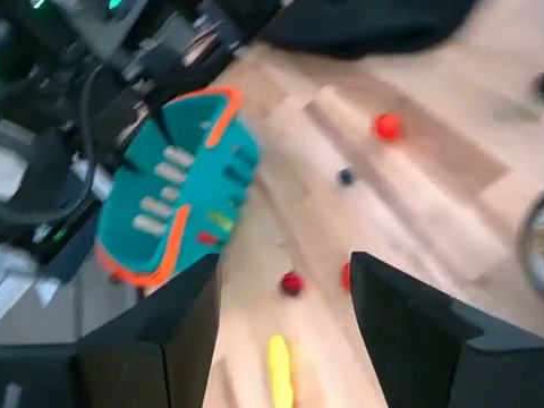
Question: If you cut out the red berry at (x=388, y=124) and the yellow toy at (x=279, y=356) and pasted them in a row keeping their left-to-right order, which would be leftmost, the yellow toy at (x=279, y=356) or the red berry at (x=388, y=124)?
Answer: the yellow toy

Question: Which of the yellow toy at (x=279, y=356) or the red berry at (x=388, y=124) sits with a smaller gap to the image's upper border?
Answer: the red berry

Question: Cutting the photo along a vertical line between the red berry at (x=388, y=124) and the yellow toy at (x=279, y=356), which half, left or right, would the red berry at (x=388, y=124) end up in?
Answer: right

